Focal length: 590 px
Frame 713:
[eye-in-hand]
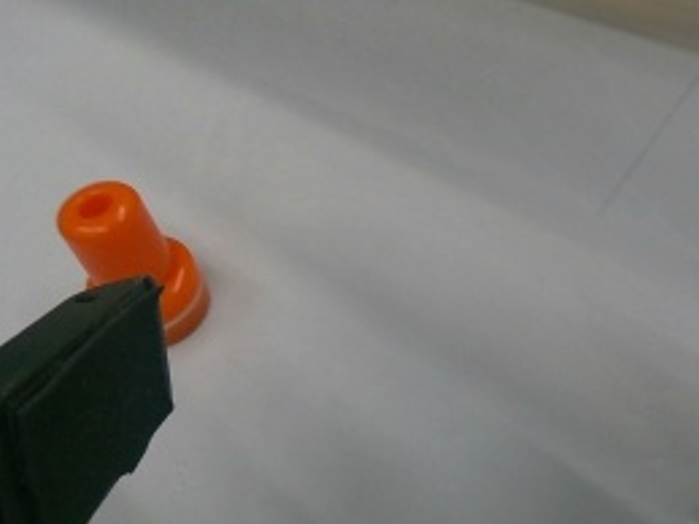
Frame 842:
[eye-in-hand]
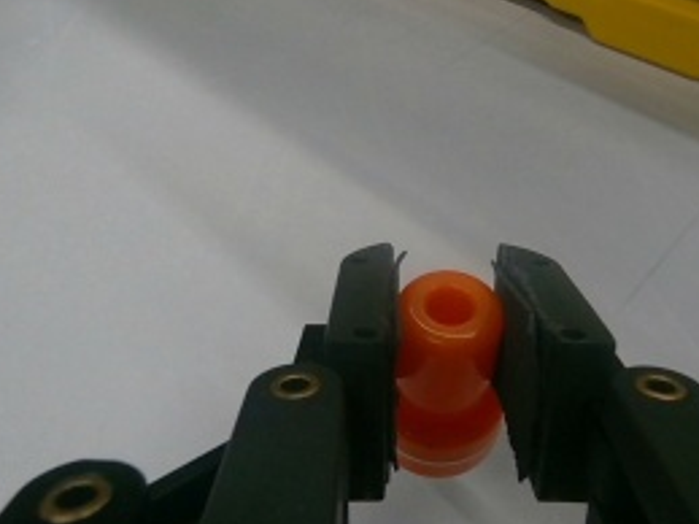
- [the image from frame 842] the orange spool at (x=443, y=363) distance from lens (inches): 4
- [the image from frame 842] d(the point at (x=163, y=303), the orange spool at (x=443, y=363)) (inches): 4
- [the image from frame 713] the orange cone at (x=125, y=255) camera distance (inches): 5
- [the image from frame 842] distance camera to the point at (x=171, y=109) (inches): 10
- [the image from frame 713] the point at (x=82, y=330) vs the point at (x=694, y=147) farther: point at (x=694, y=147)
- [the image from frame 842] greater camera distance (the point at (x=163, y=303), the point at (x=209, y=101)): point at (x=209, y=101)
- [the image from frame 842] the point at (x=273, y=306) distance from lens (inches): 7
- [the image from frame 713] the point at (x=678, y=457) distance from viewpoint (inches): 5
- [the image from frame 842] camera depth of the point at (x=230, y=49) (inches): 11
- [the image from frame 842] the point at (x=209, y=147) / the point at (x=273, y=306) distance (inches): 3
